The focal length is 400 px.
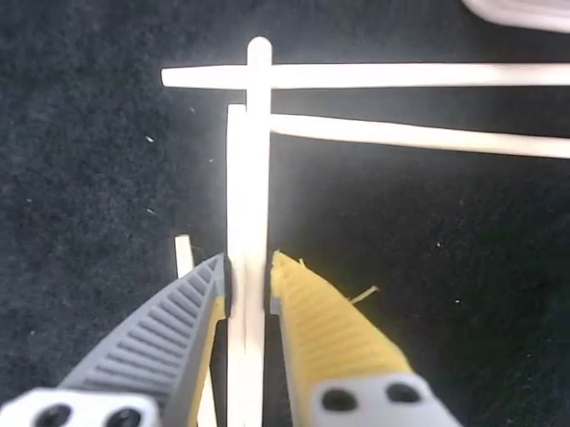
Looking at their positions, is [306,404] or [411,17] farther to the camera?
[411,17]

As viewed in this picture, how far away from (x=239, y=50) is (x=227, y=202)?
4.2 centimetres

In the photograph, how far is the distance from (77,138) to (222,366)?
81mm

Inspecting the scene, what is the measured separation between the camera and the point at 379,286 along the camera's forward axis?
0.132 m

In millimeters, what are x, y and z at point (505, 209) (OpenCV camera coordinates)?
(73, 0, 130)

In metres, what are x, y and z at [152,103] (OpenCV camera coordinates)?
(-0.033, -0.028, 0.109)

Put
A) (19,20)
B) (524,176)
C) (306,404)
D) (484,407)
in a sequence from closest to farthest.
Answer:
(306,404)
(19,20)
(524,176)
(484,407)

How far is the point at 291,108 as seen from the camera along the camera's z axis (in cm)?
11.4

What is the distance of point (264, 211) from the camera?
0.119 m

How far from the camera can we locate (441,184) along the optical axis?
0.125 meters

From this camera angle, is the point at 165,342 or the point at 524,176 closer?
the point at 165,342

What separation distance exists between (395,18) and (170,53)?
0.061 m

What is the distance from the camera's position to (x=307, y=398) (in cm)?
7.5

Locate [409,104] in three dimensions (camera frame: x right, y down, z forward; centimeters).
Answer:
(3.9, -3.0, 11.7)

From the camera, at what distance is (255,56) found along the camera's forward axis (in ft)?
0.358

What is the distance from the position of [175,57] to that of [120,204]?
0.142 feet

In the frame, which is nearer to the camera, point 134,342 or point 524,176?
point 134,342

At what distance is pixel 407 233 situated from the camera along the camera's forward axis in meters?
0.128

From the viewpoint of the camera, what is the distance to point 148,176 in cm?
11.4

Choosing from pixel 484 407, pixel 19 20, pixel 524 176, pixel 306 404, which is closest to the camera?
pixel 306 404

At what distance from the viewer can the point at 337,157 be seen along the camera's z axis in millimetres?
119

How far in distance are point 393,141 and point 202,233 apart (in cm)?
6.2

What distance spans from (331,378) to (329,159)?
6.2cm
